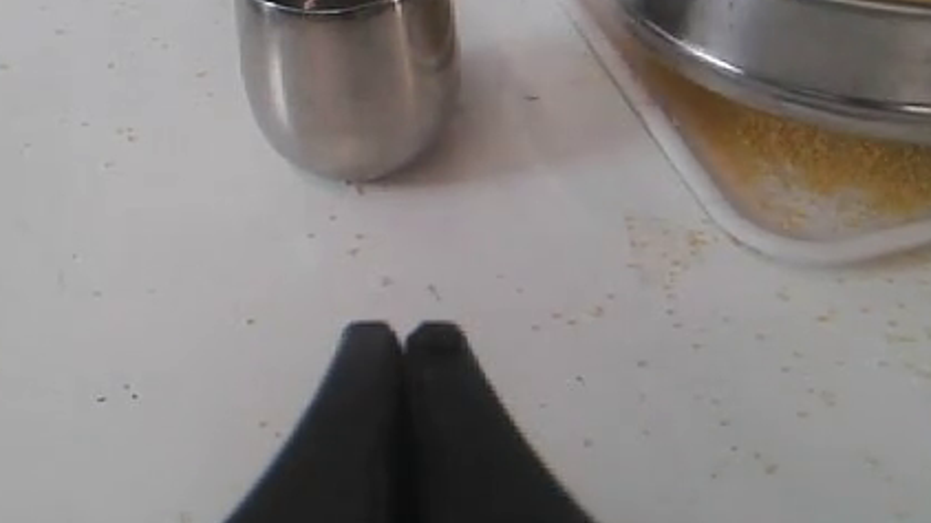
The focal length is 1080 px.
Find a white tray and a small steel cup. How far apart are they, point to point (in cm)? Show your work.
White tray: at (804, 228), depth ≈ 33.5 cm
Small steel cup: at (349, 49), depth ≈ 32.3 cm
Gap in the image plane ≈ 14.9 cm
Depth gap = 33.5 - 32.3 = 1.2 cm
Straight-line distance = sqrt(gap in the image plane^2 + depth gap^2) = sqrt(14.9^2 + 1.2^2) = 14.9 cm
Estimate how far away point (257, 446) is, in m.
0.29
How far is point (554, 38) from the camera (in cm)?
43.4
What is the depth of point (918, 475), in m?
0.27
